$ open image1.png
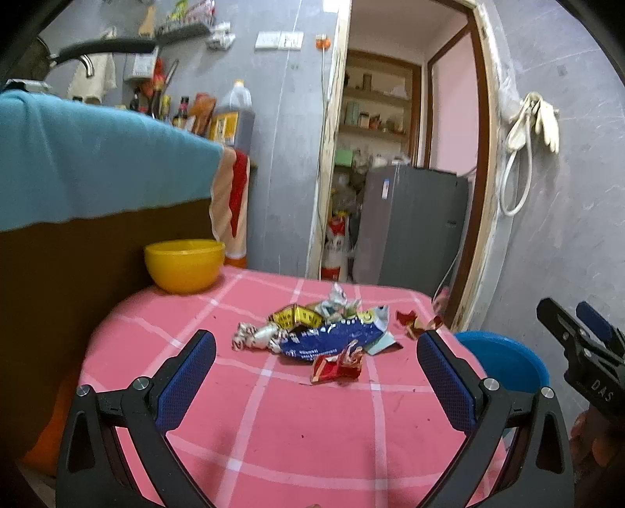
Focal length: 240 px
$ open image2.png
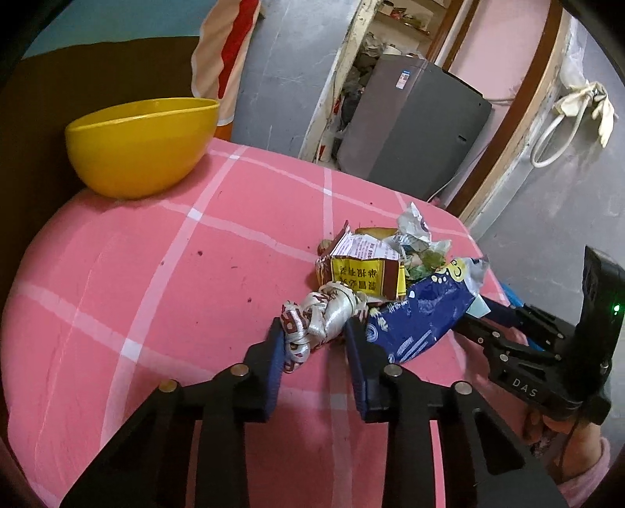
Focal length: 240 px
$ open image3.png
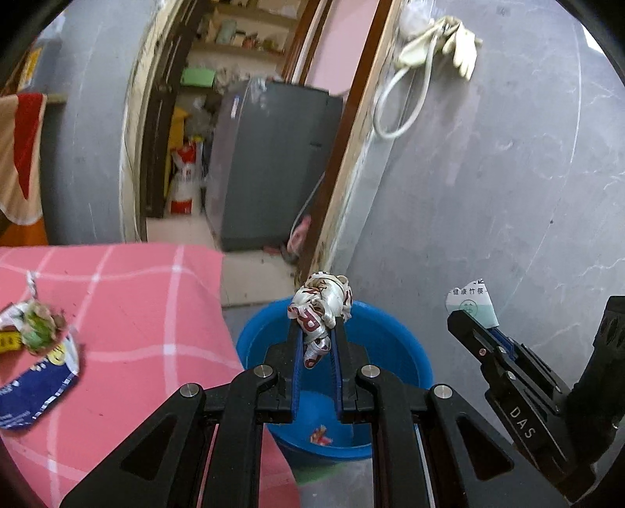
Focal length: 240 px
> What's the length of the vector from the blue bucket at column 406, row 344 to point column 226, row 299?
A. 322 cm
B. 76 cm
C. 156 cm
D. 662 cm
B
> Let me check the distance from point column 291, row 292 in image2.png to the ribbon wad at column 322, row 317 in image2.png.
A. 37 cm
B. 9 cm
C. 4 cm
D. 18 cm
C
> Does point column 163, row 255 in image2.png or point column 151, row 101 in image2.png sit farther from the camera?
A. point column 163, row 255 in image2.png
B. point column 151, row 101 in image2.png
B
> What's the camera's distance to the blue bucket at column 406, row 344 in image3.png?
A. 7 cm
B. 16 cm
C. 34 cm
C
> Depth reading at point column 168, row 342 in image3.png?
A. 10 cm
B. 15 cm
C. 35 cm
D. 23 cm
B
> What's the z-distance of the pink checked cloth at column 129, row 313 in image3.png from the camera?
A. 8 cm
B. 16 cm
B
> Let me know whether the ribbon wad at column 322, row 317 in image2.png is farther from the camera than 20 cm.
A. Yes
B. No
B
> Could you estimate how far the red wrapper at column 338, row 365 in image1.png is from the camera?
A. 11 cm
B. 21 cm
B
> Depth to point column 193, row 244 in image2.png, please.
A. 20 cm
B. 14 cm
B
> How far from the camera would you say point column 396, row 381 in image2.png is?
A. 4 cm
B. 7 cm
B
